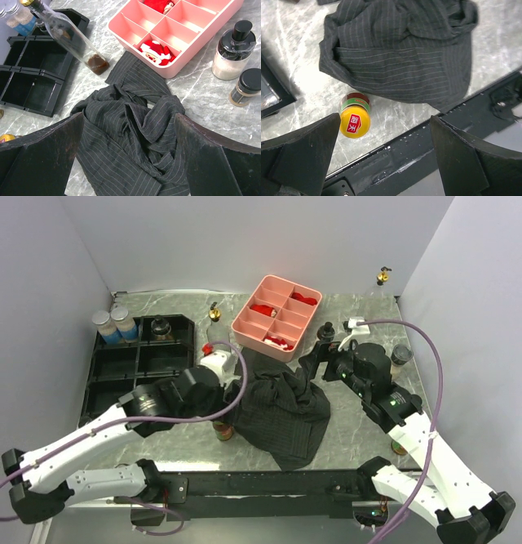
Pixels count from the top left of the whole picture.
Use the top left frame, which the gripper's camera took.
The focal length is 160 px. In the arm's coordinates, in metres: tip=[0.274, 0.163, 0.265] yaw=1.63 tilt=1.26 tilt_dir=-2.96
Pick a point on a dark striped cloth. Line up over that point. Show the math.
Dark striped cloth: pixel (130, 122)
Going straight down, the gripper lands at: (163, 137)
Error right in the picture ≈ -0.054 m
Error up in the picture ≈ 0.027 m
Picture right, in the arm's axes = (cos(yaw), sin(yaw)) = (cos(1.63), sin(1.63)) = (-0.059, 0.998)
Picture up, in the arm's axes = (-sin(yaw), cos(yaw)) = (-0.998, -0.059)
Move = error right × picture right + error up × picture up = -0.054 × (-0.059, 0.998) + 0.027 × (-0.998, -0.059) = (-0.024, -0.055) m
New position = tip + move = (0.274, 0.163) + (-0.024, -0.055) = (0.250, 0.108) m
Distance to move = √((-0.024)² + (-0.055)²) = 0.060 m
Lined up before the move (within 0.02 m)? 0.060 ≥ 0.02, so no
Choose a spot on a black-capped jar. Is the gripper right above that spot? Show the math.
Black-capped jar: pixel (233, 51)
Going straight down, the gripper lands at: (163, 137)
Error right in the picture ≈ 0.139 m
Error up in the picture ≈ 0.141 m
Picture right, in the arm's axes = (cos(yaw), sin(yaw)) = (cos(1.63), sin(1.63)) = (-0.059, 0.998)
Picture up, in the arm's axes = (-sin(yaw), cos(yaw)) = (-0.998, -0.059)
Move = error right × picture right + error up × picture up = 0.139 × (-0.059, 0.998) + 0.141 × (-0.998, -0.059) = (-0.149, 0.130) m
New position = tip + move = (0.274, 0.163) + (-0.149, 0.130) = (0.125, 0.293) m
Distance to move = √((-0.149)² + 0.130²) = 0.198 m
Lined up (within 0.02 m)? 0.198 ≥ 0.02, so no
